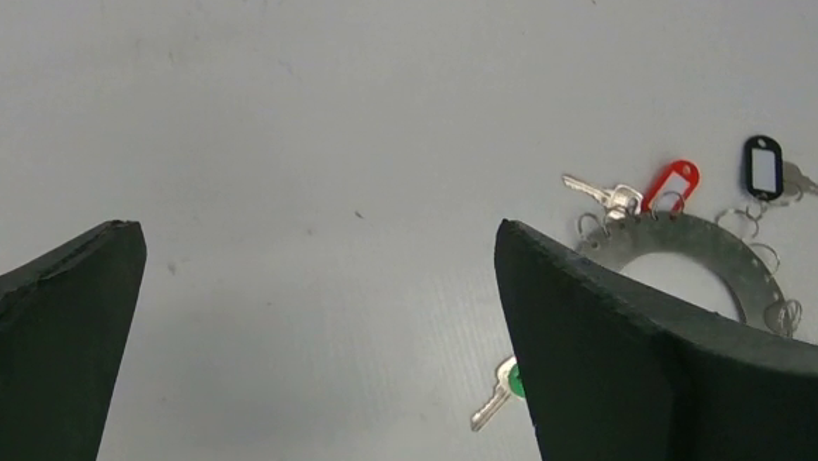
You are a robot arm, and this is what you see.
The approach depth from the fingertips to the red-headed key located at <672, 188> is about 16 centimeters.
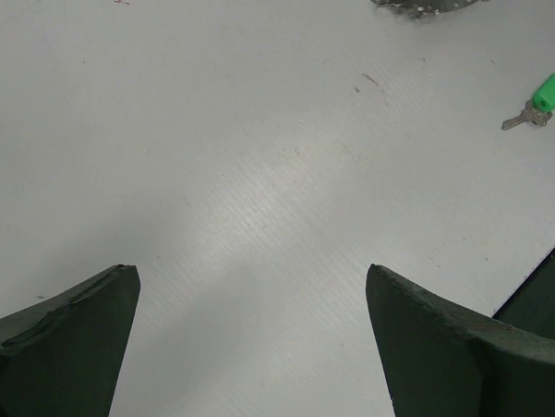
The approach depth from the fingertips to the green-tagged key located at <551, 92> is about 26 centimeters.
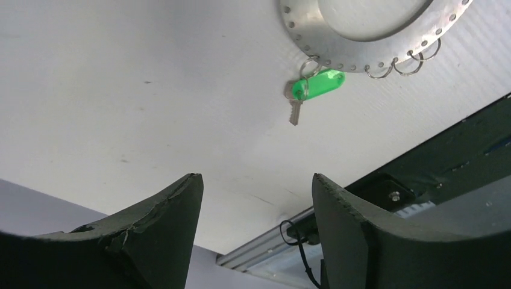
The approach depth from the fingertips to the green key located at <327, 81> is about 11 centimeters.
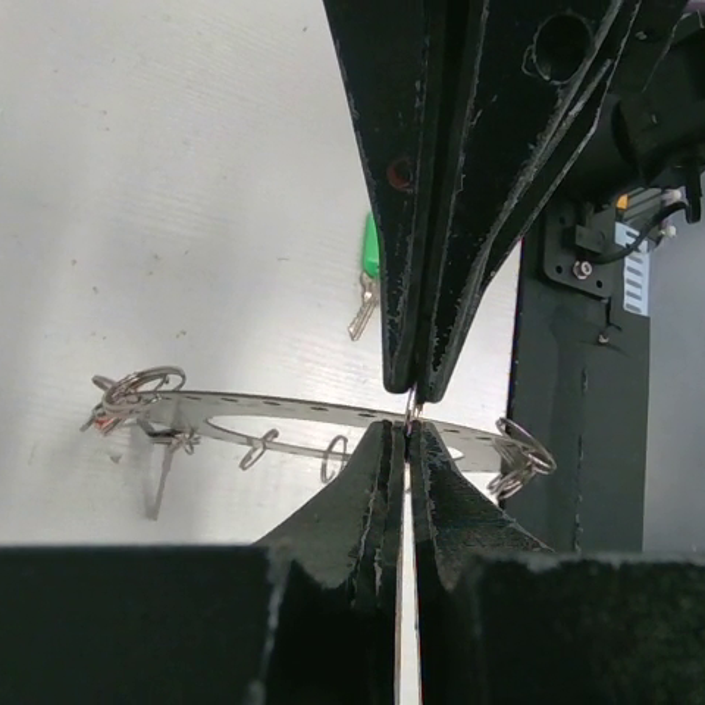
The approach depth from the fingertips to the green-tagged key located at <366, 315> is about 19 centimeters.
